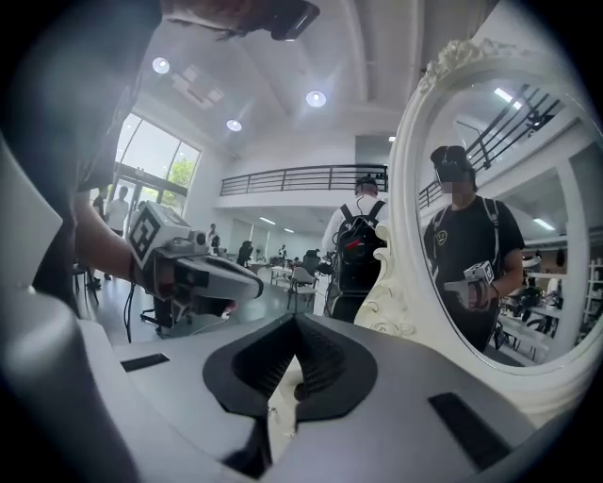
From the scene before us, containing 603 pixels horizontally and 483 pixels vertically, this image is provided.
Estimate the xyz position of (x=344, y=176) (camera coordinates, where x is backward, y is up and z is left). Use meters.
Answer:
(-3.705, 1.849, -1.226)

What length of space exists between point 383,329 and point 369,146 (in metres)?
4.82

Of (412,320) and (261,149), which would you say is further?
(261,149)

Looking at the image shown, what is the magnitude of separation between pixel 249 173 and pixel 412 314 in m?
5.39

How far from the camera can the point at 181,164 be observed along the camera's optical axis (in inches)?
134.02

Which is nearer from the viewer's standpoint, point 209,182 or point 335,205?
point 335,205

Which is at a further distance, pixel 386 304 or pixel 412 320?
pixel 386 304

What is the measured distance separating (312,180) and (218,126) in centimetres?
357.1

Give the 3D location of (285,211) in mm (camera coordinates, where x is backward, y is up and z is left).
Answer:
(-4442, 982, 496)

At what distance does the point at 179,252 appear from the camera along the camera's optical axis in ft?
0.48

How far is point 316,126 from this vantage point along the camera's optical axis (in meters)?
3.57

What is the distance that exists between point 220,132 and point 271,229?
396.0cm

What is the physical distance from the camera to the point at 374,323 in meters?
0.27

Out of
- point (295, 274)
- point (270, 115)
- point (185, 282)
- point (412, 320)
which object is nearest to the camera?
point (185, 282)

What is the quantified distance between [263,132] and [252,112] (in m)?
0.77

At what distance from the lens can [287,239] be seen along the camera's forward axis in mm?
5395

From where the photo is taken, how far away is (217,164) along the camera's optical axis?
14.558 ft

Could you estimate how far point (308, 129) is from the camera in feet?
12.14

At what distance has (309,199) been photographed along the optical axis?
12.748ft

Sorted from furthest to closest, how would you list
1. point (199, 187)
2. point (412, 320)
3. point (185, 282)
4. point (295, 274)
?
point (199, 187)
point (295, 274)
point (412, 320)
point (185, 282)

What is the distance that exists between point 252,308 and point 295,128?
490.9 centimetres

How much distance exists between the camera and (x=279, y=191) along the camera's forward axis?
13.608ft

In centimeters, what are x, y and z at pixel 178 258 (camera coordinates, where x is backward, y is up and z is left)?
(-14.2, -1.8, 14.8)
